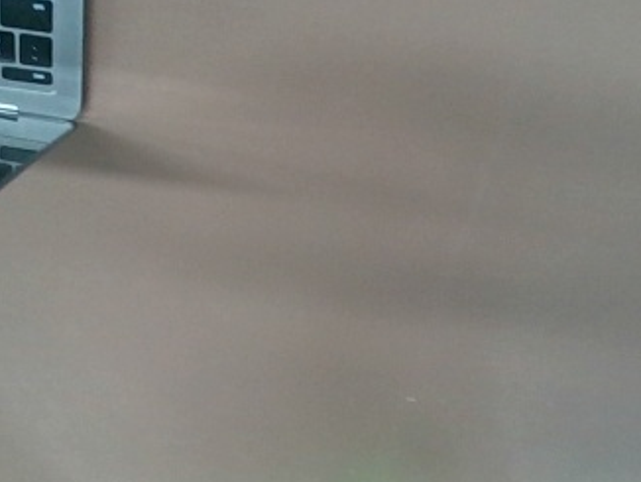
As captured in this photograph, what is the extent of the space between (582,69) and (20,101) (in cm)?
30.3

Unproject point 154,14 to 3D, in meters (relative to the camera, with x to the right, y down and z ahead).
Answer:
(-0.086, -0.116, 0.393)

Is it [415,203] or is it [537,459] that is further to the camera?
[537,459]

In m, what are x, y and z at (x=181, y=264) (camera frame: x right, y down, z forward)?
(-0.085, 0.015, 0.463)

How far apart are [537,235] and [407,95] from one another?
0.122 metres

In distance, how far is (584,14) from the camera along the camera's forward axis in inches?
16.12

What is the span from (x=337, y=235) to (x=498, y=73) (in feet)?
0.420

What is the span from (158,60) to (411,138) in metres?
0.146

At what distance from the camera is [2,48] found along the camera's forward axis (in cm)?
38.8

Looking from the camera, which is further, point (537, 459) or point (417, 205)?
point (537, 459)

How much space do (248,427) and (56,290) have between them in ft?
0.543

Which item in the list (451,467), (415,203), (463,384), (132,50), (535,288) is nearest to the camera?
(132,50)

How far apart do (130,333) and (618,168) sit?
31.3cm

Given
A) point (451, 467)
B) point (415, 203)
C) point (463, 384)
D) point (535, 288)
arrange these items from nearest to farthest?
point (415, 203) < point (535, 288) < point (463, 384) < point (451, 467)

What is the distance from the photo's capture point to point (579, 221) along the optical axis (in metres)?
0.467

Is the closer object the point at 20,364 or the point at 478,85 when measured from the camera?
the point at 478,85

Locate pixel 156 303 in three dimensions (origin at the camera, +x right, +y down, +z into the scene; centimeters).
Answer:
(-10.4, 4.0, 47.6)

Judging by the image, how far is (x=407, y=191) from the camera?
0.451 m

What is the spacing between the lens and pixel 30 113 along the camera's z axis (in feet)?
1.330

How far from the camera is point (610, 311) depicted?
501 millimetres

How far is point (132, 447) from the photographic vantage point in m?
0.533

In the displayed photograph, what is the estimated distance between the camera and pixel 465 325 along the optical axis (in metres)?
0.498

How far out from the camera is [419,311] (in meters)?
0.491
